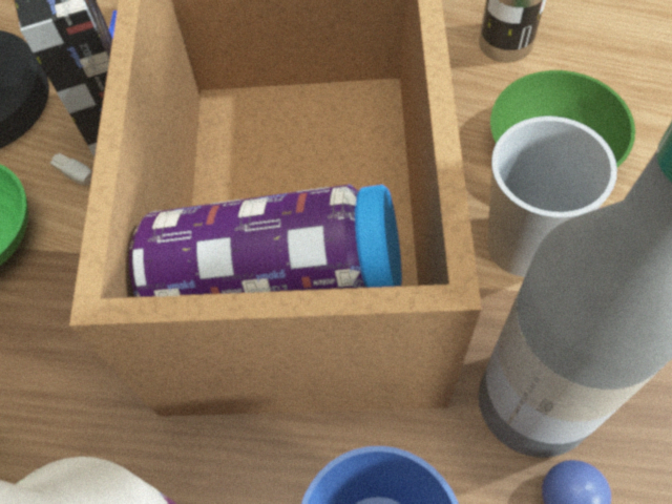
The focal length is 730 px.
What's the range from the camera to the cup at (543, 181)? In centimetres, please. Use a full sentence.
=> The cup at (543, 181) lies at roughly 52.6 cm from the camera.
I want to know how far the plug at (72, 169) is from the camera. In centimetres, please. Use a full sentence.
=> The z-distance from the camera to the plug at (72, 169) is 59.0 cm.
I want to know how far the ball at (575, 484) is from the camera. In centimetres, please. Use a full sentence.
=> The range from the camera to the ball at (575, 484) is 43.7 cm.
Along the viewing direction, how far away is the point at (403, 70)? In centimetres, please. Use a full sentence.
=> The distance from the camera to the point at (403, 70) is 58.4 cm.
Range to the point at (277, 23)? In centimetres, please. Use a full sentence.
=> Relative to the camera, the point at (277, 23) sits at a depth of 56.9 cm.
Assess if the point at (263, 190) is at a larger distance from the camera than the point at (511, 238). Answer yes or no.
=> Yes
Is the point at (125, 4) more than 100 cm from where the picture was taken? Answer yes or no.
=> No
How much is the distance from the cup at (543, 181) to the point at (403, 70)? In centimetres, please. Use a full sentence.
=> The real-world distance between the cup at (543, 181) and the point at (403, 70) is approximately 14.4 cm.
